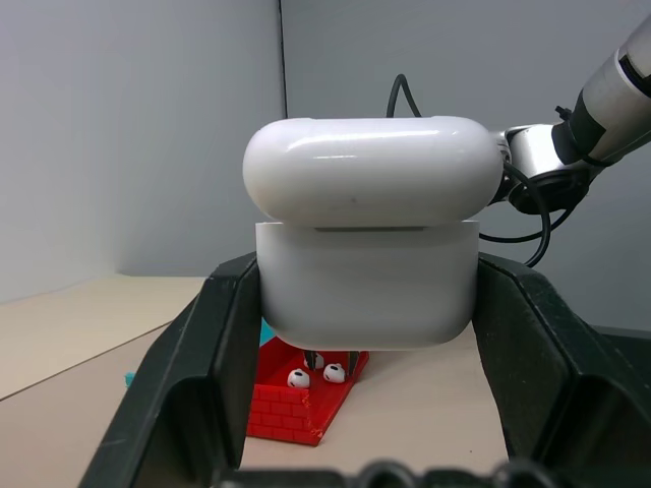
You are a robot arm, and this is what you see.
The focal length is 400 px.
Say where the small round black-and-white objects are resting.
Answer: They are in the red container with the brick pattern.
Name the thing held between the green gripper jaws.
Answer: The gripper jaws are black, not green, and they hold a glossy white rounded object.
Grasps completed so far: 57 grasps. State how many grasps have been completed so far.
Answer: 57 grasps have been completed so far.
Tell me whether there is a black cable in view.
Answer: Yes, there is.
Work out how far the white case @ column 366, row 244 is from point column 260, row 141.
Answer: 29 mm
